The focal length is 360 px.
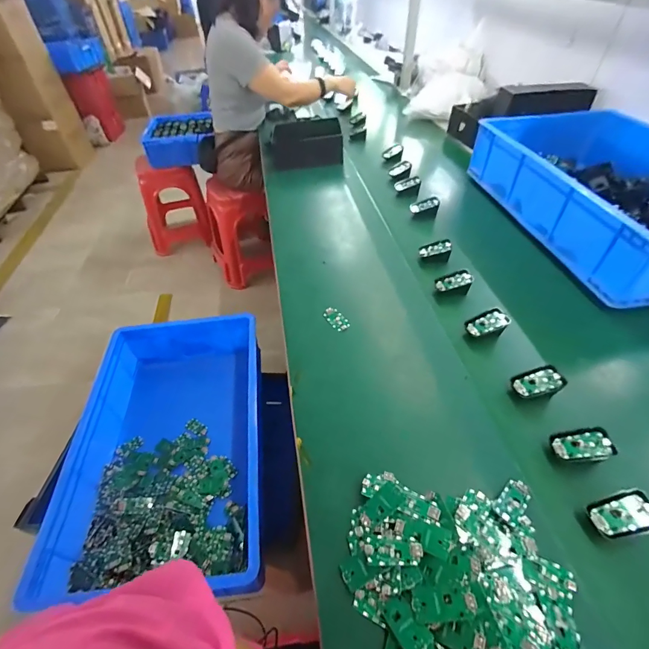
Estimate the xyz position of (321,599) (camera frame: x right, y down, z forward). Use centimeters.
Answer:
(-0.5, 32.4, 40.1)

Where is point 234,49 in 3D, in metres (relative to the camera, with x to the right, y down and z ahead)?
(-0.335, -0.996, 1.336)

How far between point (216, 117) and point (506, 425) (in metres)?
1.561

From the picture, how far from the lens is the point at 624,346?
812 mm

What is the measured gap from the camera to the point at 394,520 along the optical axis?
1.448 ft

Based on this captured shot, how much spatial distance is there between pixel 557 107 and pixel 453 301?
2.719 ft

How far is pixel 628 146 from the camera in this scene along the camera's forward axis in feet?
3.507

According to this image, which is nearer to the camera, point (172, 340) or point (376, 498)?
point (376, 498)

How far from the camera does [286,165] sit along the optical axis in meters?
1.284

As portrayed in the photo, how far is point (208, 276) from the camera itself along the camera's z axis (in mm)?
2044

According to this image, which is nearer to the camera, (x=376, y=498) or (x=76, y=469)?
(x=376, y=498)

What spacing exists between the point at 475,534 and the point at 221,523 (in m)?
0.531

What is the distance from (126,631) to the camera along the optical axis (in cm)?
19.5

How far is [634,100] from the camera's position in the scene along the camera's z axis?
1.098 meters

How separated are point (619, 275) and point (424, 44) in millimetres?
1539

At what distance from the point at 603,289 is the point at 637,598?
617 mm

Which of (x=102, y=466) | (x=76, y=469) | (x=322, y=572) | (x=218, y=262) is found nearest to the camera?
(x=322, y=572)

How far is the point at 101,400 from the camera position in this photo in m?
0.811

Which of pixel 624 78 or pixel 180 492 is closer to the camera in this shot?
pixel 180 492

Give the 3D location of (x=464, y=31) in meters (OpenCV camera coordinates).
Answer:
(0.585, -1.234, 1.621)

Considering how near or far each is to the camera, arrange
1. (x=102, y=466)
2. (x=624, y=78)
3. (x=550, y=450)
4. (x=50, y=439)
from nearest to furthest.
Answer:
(x=550, y=450), (x=102, y=466), (x=624, y=78), (x=50, y=439)

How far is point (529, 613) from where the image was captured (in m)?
0.371

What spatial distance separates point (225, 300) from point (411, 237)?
1251 millimetres
